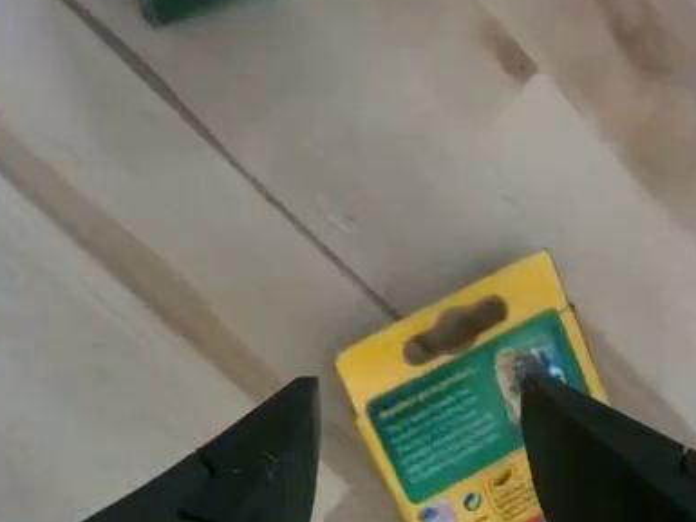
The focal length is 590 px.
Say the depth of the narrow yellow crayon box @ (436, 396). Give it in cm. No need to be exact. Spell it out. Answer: Seventeen centimetres.
